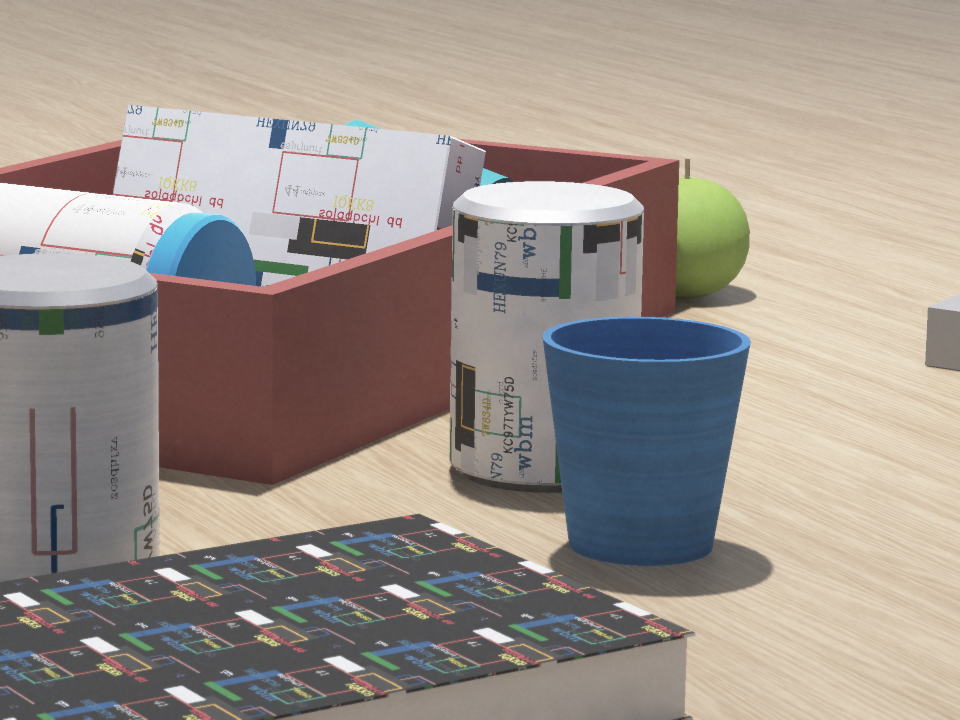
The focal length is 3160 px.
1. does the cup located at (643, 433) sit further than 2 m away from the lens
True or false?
False
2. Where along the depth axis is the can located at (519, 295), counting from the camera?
1.19 m
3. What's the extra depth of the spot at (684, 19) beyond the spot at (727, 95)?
0.46 m
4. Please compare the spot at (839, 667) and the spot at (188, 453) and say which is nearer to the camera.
The spot at (839, 667)
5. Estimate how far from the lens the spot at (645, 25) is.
2.70 m
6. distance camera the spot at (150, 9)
2.76 m
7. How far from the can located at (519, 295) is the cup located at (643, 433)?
0.11 m
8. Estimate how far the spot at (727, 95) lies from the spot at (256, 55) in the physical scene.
0.40 m
